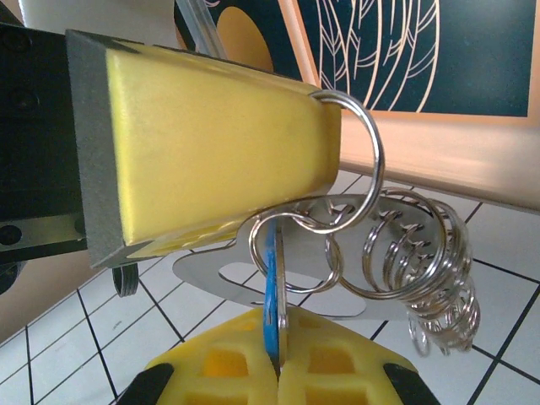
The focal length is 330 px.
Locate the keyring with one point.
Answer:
(434, 292)

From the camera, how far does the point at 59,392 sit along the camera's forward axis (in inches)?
17.86

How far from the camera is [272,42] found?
607 millimetres

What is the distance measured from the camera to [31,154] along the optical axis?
92 millimetres

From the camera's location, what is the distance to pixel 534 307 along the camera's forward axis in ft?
1.051

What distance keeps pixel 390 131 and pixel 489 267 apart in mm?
251

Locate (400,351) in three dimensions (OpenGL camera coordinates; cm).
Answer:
(13.2, -14.7, -33.4)

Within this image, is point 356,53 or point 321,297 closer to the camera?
point 321,297

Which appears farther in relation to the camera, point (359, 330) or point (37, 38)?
point (359, 330)

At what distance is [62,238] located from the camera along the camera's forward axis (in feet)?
0.344

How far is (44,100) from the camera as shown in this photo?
9.1cm

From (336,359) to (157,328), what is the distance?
47.1cm

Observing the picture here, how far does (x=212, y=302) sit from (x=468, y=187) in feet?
1.339

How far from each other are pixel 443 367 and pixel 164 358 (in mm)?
326

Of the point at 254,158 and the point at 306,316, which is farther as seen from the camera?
the point at 306,316

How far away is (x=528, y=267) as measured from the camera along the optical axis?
0.353 metres

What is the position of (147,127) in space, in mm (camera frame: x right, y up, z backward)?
(-20, 13, -55)

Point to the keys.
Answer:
(272, 286)

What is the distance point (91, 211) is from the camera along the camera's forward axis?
0.253ft
